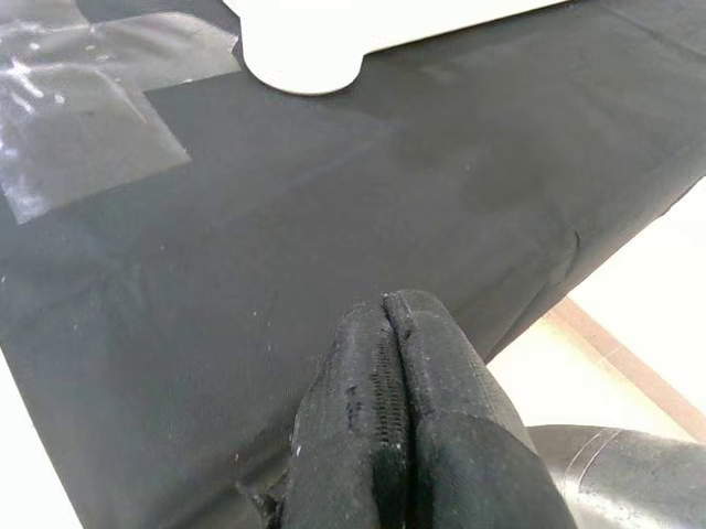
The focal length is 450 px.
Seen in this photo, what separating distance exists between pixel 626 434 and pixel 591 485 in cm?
5.3

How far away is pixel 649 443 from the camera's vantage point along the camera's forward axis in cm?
31.7

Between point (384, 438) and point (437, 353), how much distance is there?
0.66 inches

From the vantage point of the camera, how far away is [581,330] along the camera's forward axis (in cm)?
114.3

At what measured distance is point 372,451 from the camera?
57 millimetres

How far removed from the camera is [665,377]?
1.092 meters

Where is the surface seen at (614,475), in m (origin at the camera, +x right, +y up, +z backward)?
(0.175, -0.143, -0.302)

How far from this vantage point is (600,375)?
1.094 meters

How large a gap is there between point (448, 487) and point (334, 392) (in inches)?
0.76

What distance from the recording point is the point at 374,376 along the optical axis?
65mm

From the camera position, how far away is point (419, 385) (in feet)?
0.212

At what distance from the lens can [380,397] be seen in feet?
0.204

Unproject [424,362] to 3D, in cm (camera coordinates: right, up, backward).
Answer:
(1.0, -1.5, -6.8)

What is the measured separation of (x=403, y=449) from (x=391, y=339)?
0.062ft

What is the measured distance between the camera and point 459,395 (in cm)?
6.2

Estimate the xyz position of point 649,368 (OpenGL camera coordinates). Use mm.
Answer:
(699, -247, -1065)

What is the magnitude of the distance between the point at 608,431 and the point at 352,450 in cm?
36.8
